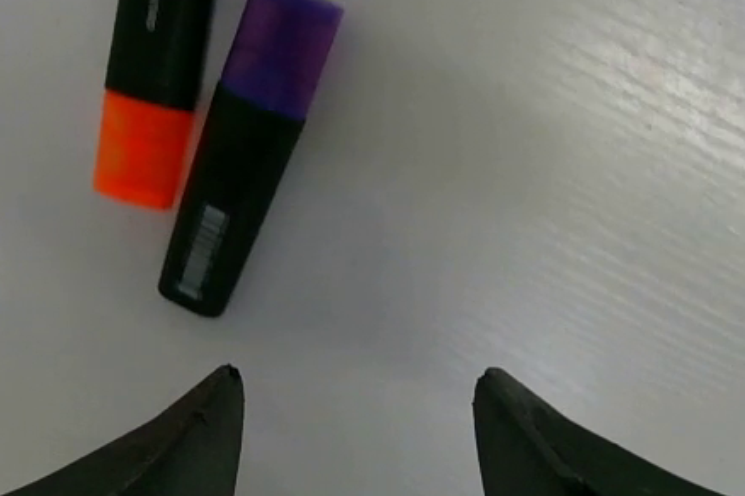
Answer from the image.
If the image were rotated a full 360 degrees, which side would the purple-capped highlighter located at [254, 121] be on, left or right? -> Left
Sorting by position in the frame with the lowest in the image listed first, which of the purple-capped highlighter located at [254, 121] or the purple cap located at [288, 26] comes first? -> The purple-capped highlighter
